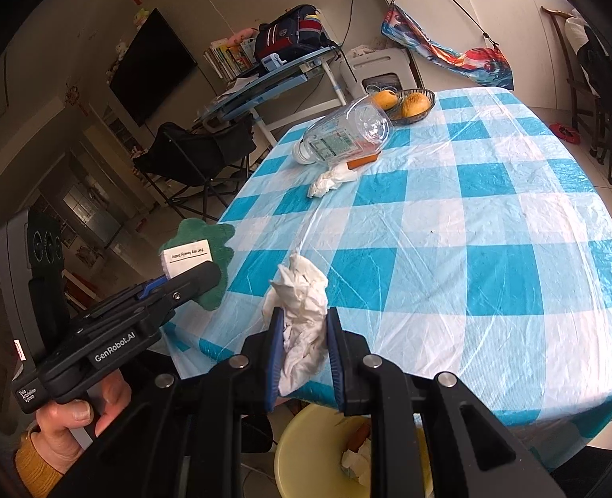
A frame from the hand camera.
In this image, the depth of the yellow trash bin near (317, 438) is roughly twelve inches.
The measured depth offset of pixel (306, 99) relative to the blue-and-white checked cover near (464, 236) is forty-eight inches.
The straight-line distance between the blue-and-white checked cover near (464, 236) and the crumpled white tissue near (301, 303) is five inches.
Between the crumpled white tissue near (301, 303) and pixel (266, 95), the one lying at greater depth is pixel (266, 95).
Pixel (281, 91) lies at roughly thirty-nine inches from the camera.
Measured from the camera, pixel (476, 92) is eleven inches away.
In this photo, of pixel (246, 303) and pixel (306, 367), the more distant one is pixel (246, 303).
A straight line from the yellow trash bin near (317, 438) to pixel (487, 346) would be fourteen inches long.
